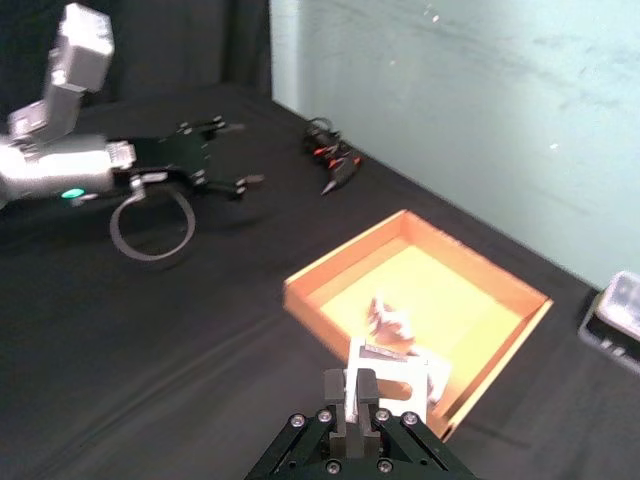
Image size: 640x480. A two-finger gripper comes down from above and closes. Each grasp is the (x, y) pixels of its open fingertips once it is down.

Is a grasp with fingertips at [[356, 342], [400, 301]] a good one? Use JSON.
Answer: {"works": false, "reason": "slips"}

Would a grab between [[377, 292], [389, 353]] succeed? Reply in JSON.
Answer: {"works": true}

